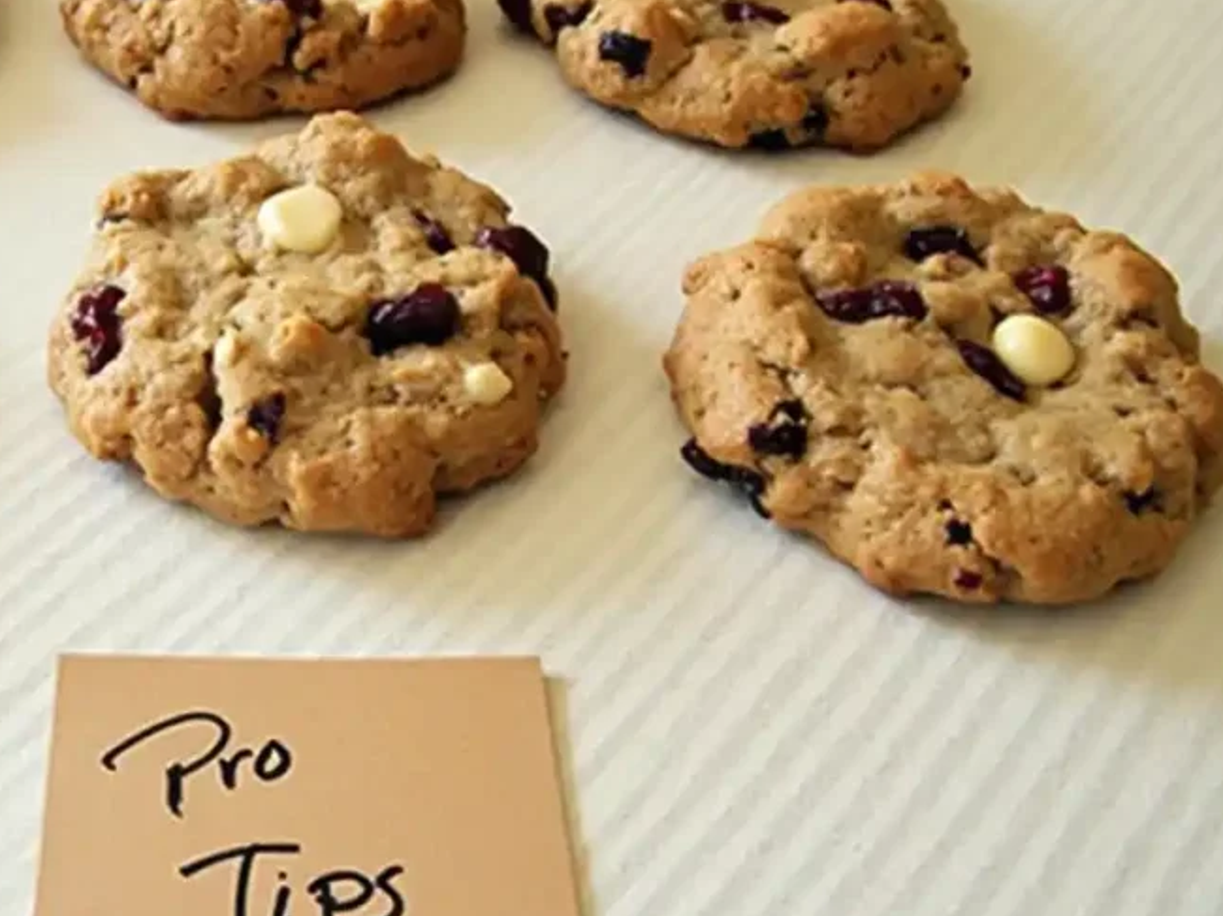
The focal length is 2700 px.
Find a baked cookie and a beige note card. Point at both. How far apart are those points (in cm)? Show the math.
Baked cookie: at (309, 333), depth ~ 44.3 cm
Beige note card: at (305, 862), depth ~ 40.2 cm
Difference in the image plane ~ 8.1 cm
Depth difference = 44.3 - 40.2 = 4.1 cm
Distance = sqrt(difference in the image plane**2 + depth difference**2) = sqrt(8.1**2 + 4.1**2) = 9.1 cm
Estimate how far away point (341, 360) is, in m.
0.447
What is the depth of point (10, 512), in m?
0.450
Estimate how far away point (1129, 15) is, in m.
0.552
